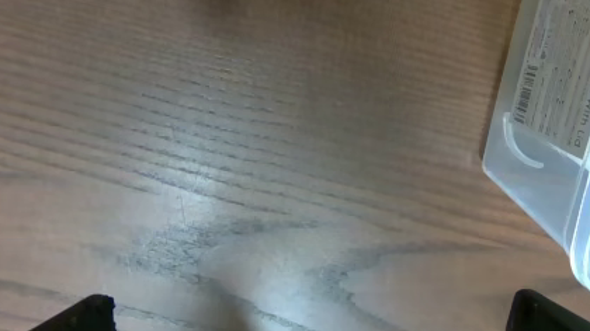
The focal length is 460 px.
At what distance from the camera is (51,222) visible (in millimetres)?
237

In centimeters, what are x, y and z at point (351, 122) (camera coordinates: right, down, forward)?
(2.9, -2.2, 23.3)

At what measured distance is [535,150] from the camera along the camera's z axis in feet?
0.623

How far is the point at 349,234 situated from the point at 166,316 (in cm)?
11.3

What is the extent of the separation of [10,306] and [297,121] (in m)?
0.186

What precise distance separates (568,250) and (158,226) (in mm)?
188

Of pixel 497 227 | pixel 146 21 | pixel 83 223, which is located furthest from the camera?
pixel 497 227

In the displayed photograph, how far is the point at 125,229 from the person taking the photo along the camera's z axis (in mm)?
242

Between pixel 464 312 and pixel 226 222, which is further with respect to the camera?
pixel 464 312

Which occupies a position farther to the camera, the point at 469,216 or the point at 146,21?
the point at 469,216

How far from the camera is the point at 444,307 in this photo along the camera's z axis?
0.275m

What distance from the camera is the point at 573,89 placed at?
165mm

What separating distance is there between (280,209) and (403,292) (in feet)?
0.300

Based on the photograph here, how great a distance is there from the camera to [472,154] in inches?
9.62

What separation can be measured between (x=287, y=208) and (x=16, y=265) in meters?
0.147

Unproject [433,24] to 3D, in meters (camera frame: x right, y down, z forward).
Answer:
(0.068, -0.069, 0.221)

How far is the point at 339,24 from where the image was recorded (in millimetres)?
217

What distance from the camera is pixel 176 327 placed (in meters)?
0.264

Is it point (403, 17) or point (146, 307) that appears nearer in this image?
point (403, 17)

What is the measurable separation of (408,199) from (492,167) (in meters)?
0.047

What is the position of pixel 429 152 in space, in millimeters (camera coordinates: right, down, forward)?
(72, -7, 242)

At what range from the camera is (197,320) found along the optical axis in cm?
26.3

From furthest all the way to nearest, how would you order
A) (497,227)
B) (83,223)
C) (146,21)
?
(497,227) > (83,223) > (146,21)
